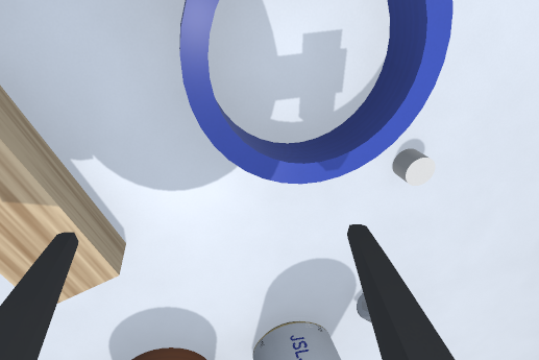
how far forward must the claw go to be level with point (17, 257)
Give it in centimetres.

0.7

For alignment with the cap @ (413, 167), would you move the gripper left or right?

right

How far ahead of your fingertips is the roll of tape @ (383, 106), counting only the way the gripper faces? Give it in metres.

0.047

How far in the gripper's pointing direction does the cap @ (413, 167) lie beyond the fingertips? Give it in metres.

0.047

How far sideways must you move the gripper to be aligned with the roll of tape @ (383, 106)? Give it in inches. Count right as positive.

+2.7

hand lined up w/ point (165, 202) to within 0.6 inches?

no

